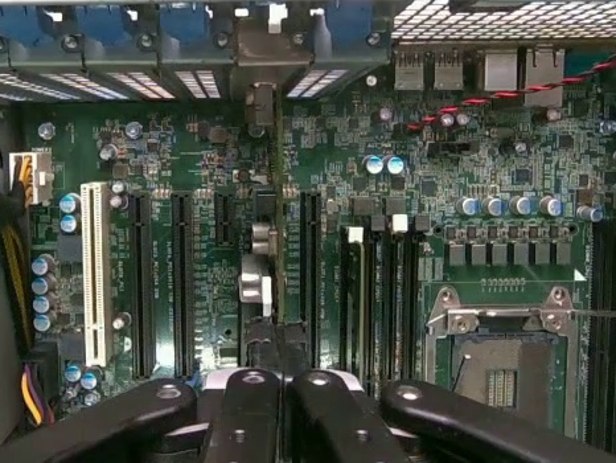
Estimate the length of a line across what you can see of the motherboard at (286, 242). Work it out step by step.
Physical size: about 28.2 cm
Edge pixels: (30, 231), (603, 257)
Apparent size = sqrt((603 - 30)^2 + (257 - 231)^2) = 574 px
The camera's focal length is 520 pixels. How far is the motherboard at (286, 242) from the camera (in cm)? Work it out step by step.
Depth = focal length * physical size / apparent size = 520 * 28.2 / 574 = 25.5 cm
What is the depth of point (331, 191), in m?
0.253
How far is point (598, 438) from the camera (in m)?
0.259
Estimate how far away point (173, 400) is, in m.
0.099
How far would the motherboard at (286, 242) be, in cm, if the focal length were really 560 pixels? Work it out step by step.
Depth = focal length * physical size / apparent size = 560 * 28.2 / 574 = 27.5 cm
